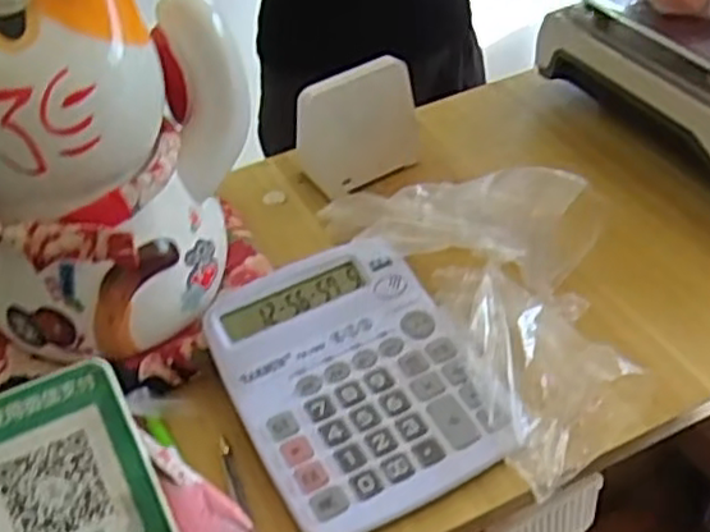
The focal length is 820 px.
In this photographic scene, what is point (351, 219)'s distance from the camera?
61.5 cm

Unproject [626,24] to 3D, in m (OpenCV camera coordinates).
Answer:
(0.205, -0.182, 0.612)

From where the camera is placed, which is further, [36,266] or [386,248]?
[386,248]

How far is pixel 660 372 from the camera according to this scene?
493mm

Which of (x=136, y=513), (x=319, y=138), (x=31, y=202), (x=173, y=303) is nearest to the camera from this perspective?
(x=136, y=513)

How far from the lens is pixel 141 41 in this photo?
459 mm

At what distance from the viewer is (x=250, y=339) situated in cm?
51.1

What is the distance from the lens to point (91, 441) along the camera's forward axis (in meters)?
0.418

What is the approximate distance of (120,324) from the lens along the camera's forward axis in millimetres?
504

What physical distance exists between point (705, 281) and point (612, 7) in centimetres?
23.8

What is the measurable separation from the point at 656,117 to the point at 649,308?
0.165m

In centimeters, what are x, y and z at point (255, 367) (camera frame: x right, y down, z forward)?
(-6.1, 6.2, 50.1)

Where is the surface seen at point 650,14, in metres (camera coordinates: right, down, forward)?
(0.228, -0.194, 0.623)

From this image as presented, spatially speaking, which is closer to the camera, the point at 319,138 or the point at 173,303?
the point at 173,303

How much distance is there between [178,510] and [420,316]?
18.6cm

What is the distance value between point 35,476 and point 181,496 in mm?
79

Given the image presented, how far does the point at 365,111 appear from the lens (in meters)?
0.647

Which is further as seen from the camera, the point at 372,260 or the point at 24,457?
the point at 372,260

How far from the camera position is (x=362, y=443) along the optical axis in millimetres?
463

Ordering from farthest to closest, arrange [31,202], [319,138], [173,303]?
[319,138] > [173,303] > [31,202]

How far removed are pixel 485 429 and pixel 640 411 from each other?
0.093 m

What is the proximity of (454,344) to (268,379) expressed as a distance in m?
0.117

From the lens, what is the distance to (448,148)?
2.270ft
